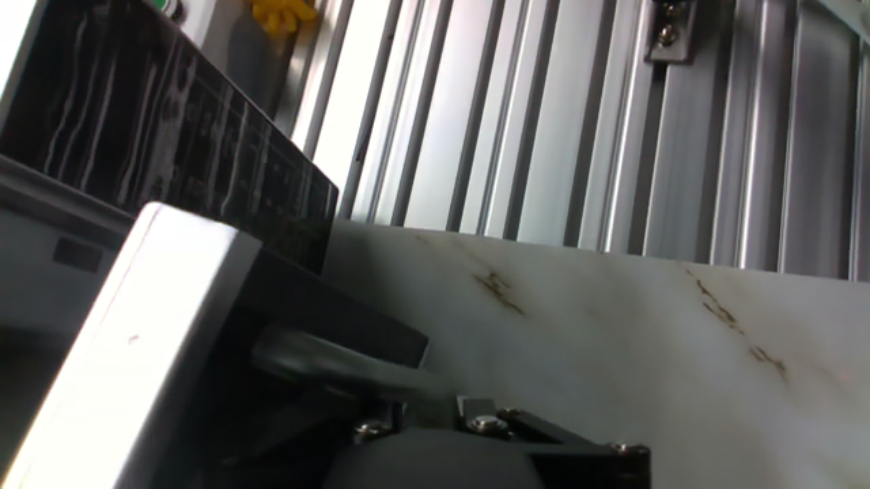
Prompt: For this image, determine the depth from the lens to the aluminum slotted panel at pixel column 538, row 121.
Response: 17.5 inches

